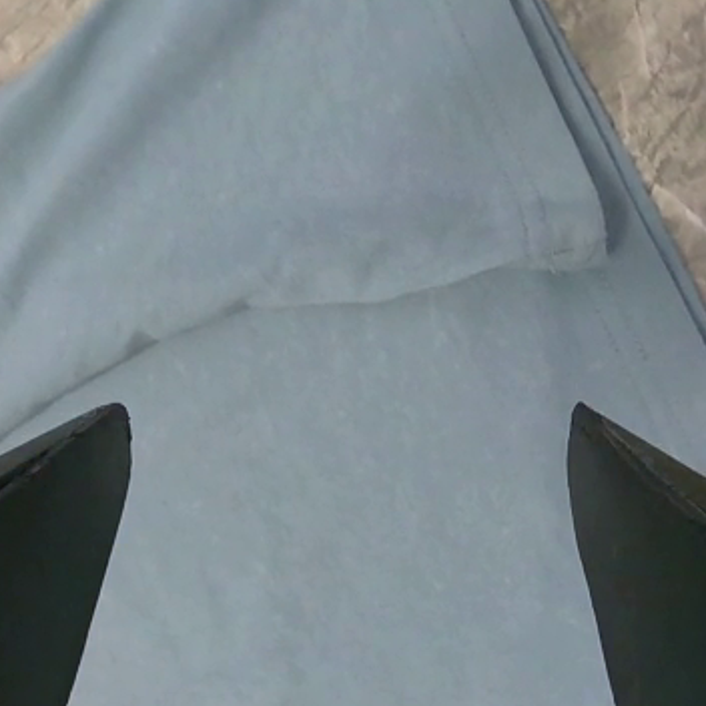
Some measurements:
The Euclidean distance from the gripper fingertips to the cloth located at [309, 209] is 13 centimetres.
